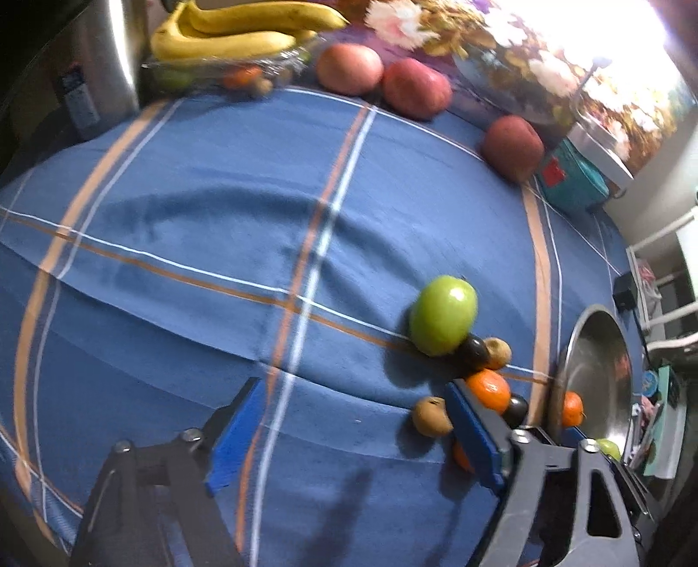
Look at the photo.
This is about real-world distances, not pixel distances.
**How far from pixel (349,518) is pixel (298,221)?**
Between pixel (298,221) and pixel (349,518), the distance is 19.7 cm.

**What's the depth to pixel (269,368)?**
Seen from the camera, pixel (269,368) lies at a depth of 14.4 cm.

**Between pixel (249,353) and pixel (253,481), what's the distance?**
distance from pixel (249,353) to pixel (253,481) is roughly 7.7 cm

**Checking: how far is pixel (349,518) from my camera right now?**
The distance from the camera to pixel (349,518) is 12.9 cm.

